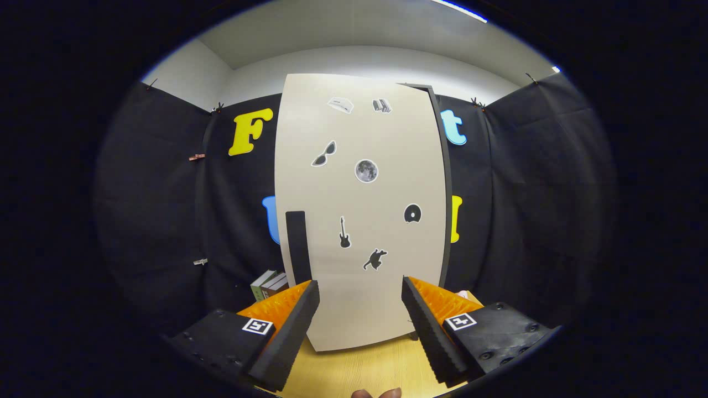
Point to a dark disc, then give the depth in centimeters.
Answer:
(412,213), 36.1 centimeters

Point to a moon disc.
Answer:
(366,171)

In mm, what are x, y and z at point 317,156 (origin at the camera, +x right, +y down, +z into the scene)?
(-70, -99, 296)

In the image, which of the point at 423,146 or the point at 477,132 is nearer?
the point at 423,146

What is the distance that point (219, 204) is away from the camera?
81.9 cm

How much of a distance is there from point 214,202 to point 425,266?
1.102 meters

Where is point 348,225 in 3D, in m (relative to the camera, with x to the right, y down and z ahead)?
(-0.017, 0.039, 0.320)

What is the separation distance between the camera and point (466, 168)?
0.956 metres

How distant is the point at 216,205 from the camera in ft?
2.683

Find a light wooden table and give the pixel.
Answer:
[359,370]

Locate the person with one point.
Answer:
[362, 394]

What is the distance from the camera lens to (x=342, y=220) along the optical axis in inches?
12.43

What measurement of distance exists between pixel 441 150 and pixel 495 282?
1.186 metres

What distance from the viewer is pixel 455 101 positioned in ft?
2.980

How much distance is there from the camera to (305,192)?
29.3cm

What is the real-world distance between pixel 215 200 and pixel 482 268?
1.833 metres

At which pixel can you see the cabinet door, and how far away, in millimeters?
(359, 221), 326 millimeters

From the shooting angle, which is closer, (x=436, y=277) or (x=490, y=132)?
(x=436, y=277)

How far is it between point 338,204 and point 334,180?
48 millimetres

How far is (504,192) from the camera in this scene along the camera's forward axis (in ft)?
2.856

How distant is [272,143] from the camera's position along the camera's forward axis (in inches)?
33.44

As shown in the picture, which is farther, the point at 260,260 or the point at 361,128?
the point at 260,260

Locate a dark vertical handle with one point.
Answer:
[297, 247]
